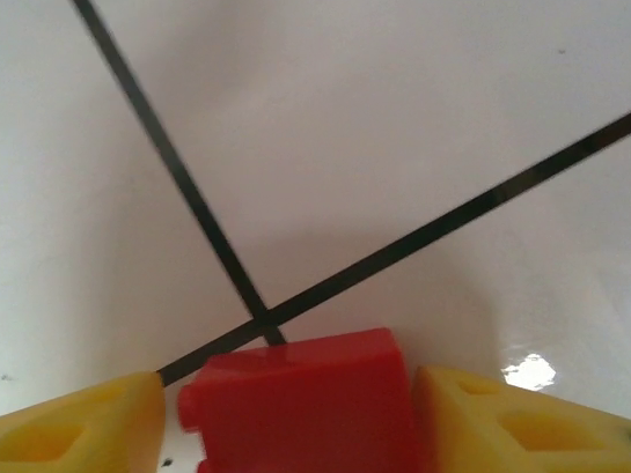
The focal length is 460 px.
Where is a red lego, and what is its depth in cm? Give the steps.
Pixel: (298, 420)
Opposite edges: (204, 442), (411, 411)
Size in the image = √((411 − 204)² + (442 − 411)²) = 209 px
Physical size ≈ 3.6 cm
Depth = focal length × physical size / size in the image = 460 × 3.6 / 209 = 7.9 cm
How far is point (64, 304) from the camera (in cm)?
10.0
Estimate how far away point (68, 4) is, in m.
0.095
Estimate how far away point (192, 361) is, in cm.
9.8
